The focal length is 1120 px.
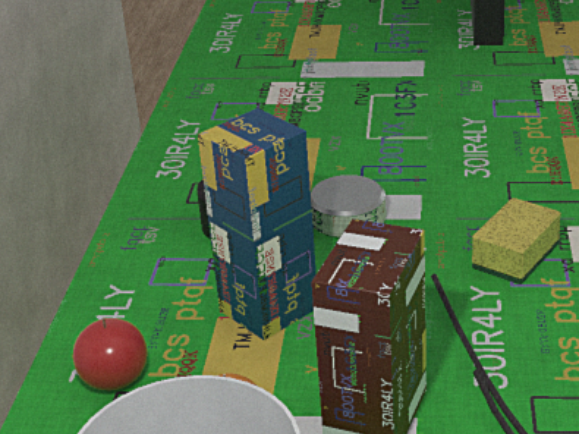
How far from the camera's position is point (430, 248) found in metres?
1.187

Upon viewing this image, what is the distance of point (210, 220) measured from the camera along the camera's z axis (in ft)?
3.481

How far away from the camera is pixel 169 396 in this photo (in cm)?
89.6

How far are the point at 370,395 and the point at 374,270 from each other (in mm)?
106

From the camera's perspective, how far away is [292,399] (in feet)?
3.290

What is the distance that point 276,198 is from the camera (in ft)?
3.326

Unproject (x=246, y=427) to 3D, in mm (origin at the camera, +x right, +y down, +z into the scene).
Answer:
(-33, 167, 902)

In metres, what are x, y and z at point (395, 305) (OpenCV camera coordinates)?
(0.081, 0.068, 0.857)

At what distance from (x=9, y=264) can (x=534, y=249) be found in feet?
3.431

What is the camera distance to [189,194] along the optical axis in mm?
1318

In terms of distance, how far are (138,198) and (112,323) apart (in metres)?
0.322

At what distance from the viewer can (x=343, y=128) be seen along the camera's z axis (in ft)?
4.697

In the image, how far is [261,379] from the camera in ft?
3.377

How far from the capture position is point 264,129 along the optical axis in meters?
1.013

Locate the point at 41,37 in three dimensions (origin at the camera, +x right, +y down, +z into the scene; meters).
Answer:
(-0.444, -0.322, 2.028)
